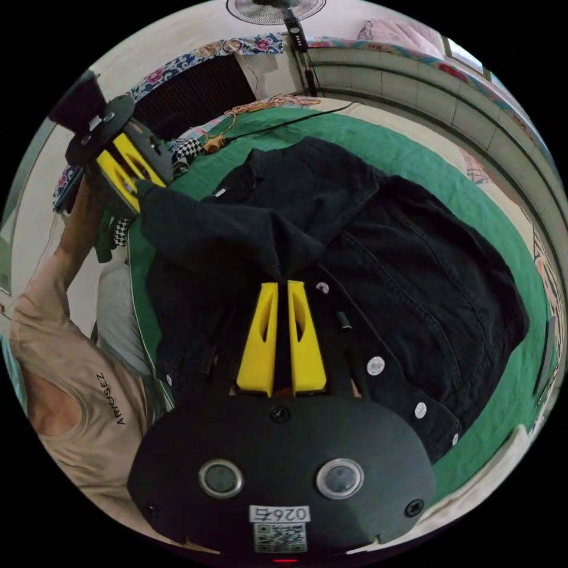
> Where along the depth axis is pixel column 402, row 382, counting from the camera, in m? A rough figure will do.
0.12 m
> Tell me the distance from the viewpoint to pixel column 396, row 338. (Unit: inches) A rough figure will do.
5 in
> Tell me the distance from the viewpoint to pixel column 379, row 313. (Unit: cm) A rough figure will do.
14 cm
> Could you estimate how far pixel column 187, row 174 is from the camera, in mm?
364 mm
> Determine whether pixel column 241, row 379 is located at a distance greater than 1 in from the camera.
yes
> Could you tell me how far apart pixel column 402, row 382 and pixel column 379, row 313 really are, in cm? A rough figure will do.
7 cm
